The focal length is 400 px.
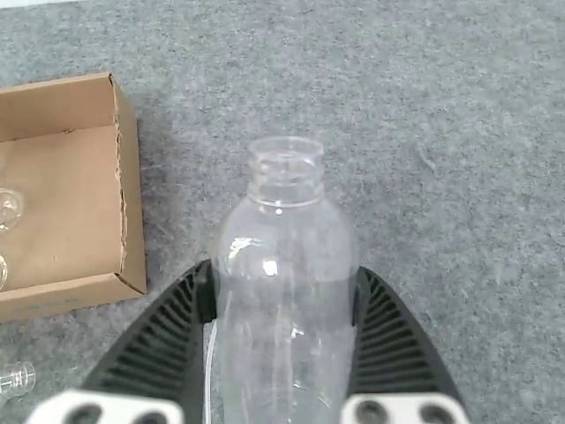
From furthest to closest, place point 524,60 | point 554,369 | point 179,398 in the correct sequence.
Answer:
point 524,60 → point 554,369 → point 179,398

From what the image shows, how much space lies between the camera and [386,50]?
35.0 cm

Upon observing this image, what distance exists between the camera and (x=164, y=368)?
0.087 m

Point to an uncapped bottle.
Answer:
(282, 256)

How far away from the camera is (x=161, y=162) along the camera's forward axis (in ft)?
1.037

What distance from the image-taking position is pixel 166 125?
1.080ft

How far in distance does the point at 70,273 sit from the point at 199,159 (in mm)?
124

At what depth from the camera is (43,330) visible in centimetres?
27.1

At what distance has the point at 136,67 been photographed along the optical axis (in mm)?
355

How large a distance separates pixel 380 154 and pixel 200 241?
0.151 meters

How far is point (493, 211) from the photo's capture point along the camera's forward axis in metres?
0.285

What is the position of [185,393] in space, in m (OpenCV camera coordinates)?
(-0.019, 0.038, 0.083)

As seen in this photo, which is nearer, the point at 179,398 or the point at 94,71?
the point at 179,398

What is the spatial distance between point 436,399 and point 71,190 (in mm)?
305

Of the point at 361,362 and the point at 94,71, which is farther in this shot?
the point at 94,71

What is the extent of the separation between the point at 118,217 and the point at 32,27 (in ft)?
0.754

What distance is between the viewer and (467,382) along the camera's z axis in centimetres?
24.4

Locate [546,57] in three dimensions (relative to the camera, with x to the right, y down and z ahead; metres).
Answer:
(0.229, -0.129, 0.342)
